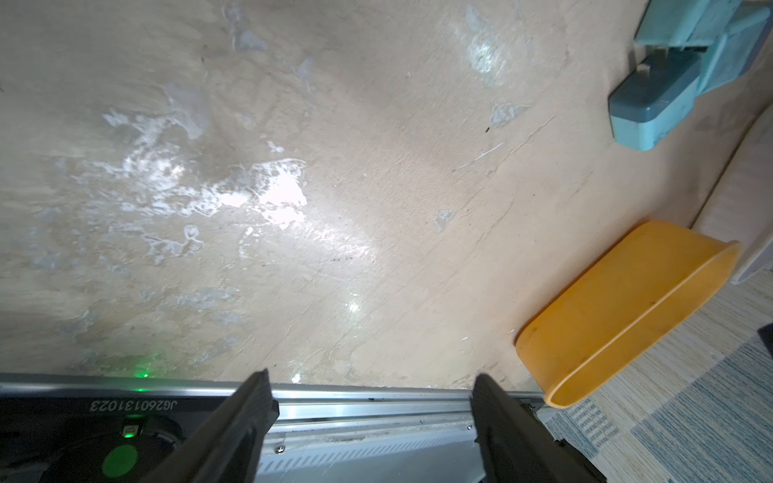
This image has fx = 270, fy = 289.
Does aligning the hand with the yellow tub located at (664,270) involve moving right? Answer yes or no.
yes

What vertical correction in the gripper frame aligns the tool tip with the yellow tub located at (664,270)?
64 mm down

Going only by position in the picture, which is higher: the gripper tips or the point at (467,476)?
the gripper tips

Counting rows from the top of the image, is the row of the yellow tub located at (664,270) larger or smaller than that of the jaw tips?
smaller

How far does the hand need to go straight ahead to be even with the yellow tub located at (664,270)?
roughly 165 mm

